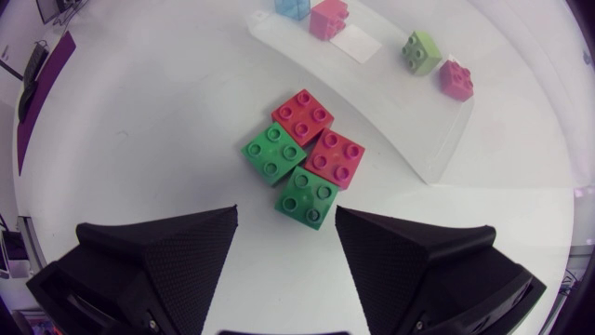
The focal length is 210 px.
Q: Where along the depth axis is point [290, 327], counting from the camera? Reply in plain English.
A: Maybe 12.6 cm.
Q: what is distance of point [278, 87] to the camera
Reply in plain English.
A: Estimated at 16.9 cm.
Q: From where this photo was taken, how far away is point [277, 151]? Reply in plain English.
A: I'd estimate 13.8 cm.
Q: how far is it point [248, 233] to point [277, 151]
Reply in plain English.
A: Approximately 6.3 cm.
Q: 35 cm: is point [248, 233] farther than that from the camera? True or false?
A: False
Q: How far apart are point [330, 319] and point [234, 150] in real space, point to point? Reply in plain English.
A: About 15.5 cm apart.
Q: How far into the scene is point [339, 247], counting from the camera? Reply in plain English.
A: That's 14.1 cm.
